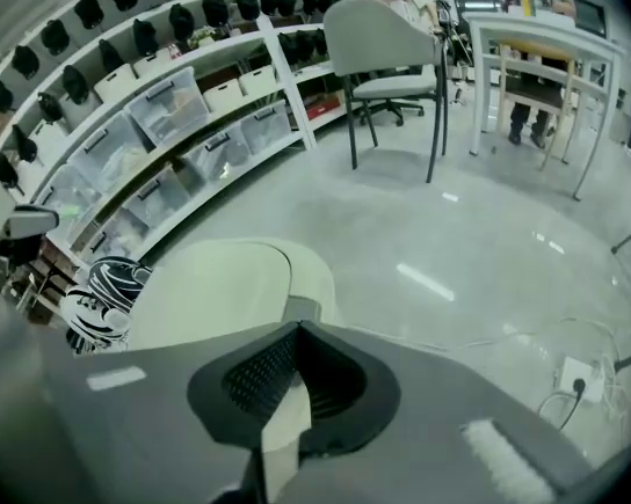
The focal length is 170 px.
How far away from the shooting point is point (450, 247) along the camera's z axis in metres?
0.54

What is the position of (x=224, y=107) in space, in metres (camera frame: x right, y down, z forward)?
(-0.586, -0.948, 0.835)

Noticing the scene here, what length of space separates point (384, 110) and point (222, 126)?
1762mm

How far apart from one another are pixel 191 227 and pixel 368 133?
164.4 cm

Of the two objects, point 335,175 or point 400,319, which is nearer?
point 400,319

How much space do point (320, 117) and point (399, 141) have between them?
0.81 meters

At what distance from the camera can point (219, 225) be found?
1054 mm

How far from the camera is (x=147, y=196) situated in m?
0.78

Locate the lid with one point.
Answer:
[218, 282]

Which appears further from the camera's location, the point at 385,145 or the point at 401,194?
the point at 385,145

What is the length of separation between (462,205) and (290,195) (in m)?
0.88

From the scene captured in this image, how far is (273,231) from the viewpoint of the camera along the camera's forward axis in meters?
0.85

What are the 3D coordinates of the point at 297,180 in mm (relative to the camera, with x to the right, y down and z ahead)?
(-116, -478, 1098)

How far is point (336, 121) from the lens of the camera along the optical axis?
173.8cm

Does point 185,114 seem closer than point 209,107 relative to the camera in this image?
Yes

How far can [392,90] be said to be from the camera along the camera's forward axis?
0.55m

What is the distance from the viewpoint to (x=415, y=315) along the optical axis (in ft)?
1.51

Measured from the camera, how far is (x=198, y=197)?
1022 mm
